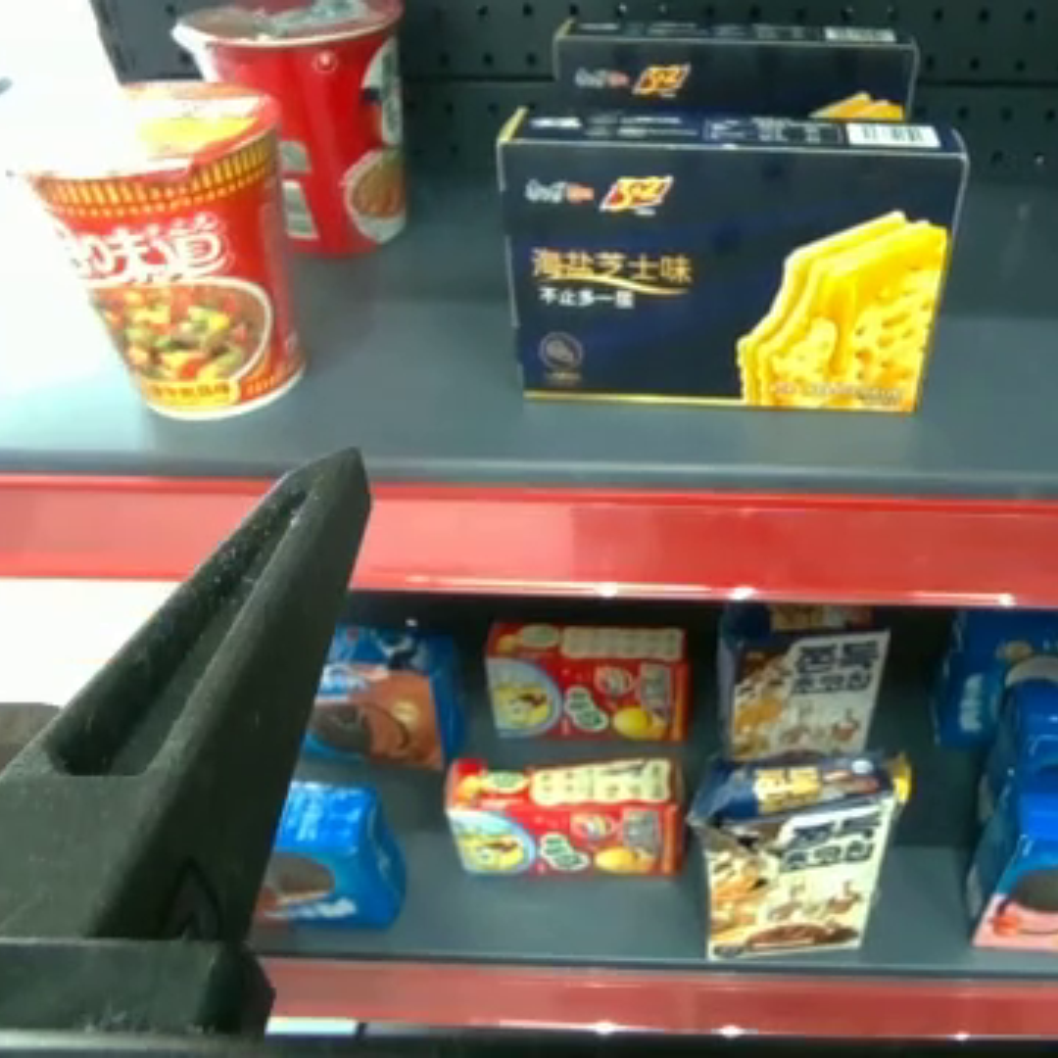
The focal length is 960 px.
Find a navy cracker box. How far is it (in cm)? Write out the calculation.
Location: (733, 263)
Edge pixels: (505, 252), (949, 270)
Span in pixels = sqrt((949 - 505)^2 + (270 - 252)^2) = 444 px
Physical span ≈ 15.5 cm
Distance = focal length * physical span / span in pixels = 960 * 15.5 / 444 = 33.5 cm
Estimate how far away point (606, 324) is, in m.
0.351
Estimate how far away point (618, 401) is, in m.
0.374
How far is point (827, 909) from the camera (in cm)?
58.7
